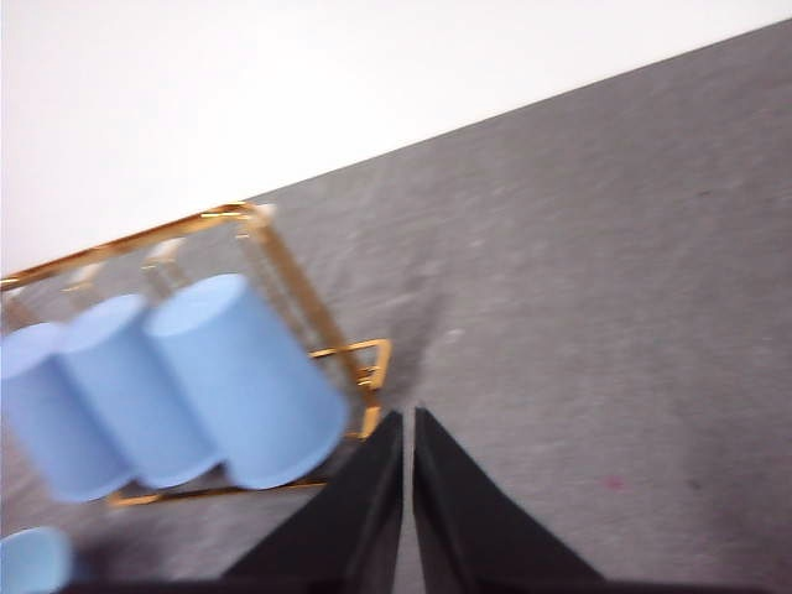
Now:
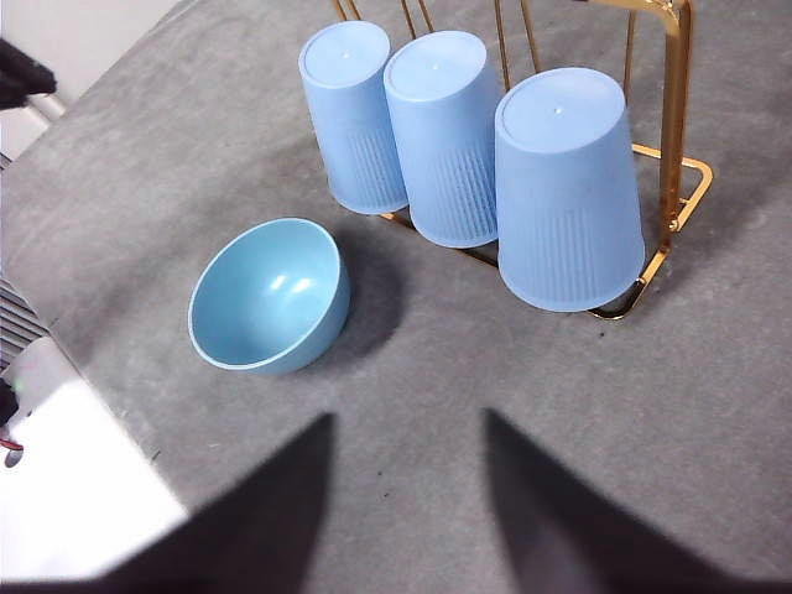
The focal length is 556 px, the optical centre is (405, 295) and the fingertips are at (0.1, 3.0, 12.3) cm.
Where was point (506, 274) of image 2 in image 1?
[241, 472]
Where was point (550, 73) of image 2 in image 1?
[190, 287]
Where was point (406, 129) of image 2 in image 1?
[92, 377]
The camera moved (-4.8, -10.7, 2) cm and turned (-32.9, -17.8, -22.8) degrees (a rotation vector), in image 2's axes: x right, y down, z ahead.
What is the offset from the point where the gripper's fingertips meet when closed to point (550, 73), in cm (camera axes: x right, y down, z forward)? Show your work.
In image 1: (190, 287)
Lens distortion: small
With the camera's turn undone = (190, 287) rotated by (32.9, 17.8, 22.8) degrees = (440, -124)
Disparity in y = -124 - 73 = -197 px
Pixels from centre = -124 - 295 = -419 px
Depth = (focal length × move down - pixels from centre × move ahead) / disparity = (556 × (-10.7) - (-419) × 2) / (-197) = (-5949.2 - (-838)) / (-197) = -5111.2 / (-197) = 25.9 cm
Right of the camera = (x - centre x) × depth / focal length = (550 - 405) × 25.9 / 556 = 6.8 cm
Down from the camera = (y - centre y) × depth / focal length = (73 - 295) × 25.9 / 556 = -10.3 cm
From the fingertips = (right, down, depth) - fingertips = (6.8, -10.3, 25.9) - (0.1, 3.0, 12.3) = (6.7, -13.3, 13.6) cm
Would the fingertips close on that exact spot? no
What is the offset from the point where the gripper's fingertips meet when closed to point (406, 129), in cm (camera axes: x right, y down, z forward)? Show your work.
In image 1: (92, 377)
Lens distortion: small
With the camera's turn undone = (92, 377) rotated by (32.9, 17.8, 22.8) degrees = (323, -45)
Disparity in y = -45 - 129 = -174 px
Pixels from centre = -45 - 295 = -340 px
Depth = (focal length × move down - pixels from centre × move ahead) / disparity = (556 × (-10.7) - (-340) × 2) / (-174) = (-5949.2 - (-680)) / (-174) = -5269.2 / (-174) = 30.3 cm
Right of the camera = (x - centre x) × depth / focal length = (406 - 405) × 30.3 / 556 = 0.1 cm
Down from the camera = (y - centre y) × depth / focal length = (129 - 295) × 30.3 / 556 = -9.0 cm
From the fingertips = (right, down, depth) - fingertips = (0.1, -9.0, 30.3) - (0.1, 3.0, 12.3) = (0.0, -12.0, 18.0) cm
Would the fingertips close on that exact spot? no
